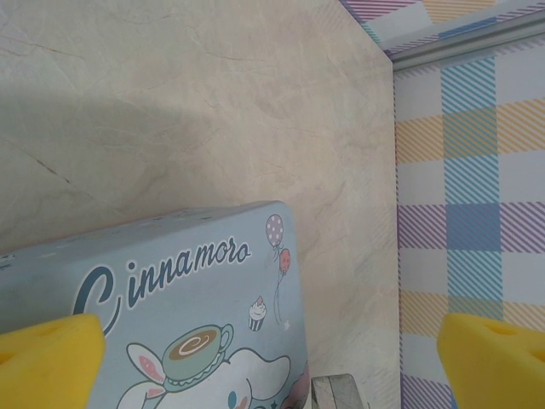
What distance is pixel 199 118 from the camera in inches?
9.45

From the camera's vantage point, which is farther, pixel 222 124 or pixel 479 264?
pixel 479 264

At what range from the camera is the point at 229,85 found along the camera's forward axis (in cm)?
26.6

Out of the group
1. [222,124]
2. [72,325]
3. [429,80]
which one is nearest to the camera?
[72,325]

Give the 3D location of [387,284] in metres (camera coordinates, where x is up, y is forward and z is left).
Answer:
(-0.135, 0.573, -0.205)

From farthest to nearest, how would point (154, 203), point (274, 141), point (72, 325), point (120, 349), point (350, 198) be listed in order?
point (350, 198), point (274, 141), point (154, 203), point (120, 349), point (72, 325)

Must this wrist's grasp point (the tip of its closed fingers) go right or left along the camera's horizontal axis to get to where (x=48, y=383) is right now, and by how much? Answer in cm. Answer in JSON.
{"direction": "left", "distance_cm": 4.8}

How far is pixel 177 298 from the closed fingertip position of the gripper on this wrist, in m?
0.049

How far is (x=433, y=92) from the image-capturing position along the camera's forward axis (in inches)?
25.86

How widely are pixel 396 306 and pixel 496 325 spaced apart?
585 millimetres

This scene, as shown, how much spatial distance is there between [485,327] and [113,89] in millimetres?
200

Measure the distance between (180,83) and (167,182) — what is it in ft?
0.228

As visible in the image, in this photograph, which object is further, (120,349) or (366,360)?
(366,360)

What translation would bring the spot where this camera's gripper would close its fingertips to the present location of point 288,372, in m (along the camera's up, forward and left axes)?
(-0.059, 0.095, -0.011)

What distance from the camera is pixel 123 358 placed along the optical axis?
0.109 metres

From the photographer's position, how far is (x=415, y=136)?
67.7cm

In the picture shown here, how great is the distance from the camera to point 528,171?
570 millimetres

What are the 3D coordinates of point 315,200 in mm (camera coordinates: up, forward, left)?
(6, 375, -54)

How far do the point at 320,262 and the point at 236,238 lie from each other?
9.57 inches

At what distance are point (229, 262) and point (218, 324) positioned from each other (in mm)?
27

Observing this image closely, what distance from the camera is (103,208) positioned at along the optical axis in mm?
182

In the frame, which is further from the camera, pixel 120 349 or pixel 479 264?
pixel 479 264

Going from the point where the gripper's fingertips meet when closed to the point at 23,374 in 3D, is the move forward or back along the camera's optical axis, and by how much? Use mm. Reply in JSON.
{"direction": "back", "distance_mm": 28}

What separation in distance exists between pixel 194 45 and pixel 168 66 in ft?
0.106

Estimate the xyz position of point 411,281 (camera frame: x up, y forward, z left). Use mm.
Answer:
(-155, 680, -294)

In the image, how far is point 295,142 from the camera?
344 mm

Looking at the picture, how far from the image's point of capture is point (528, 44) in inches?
22.34
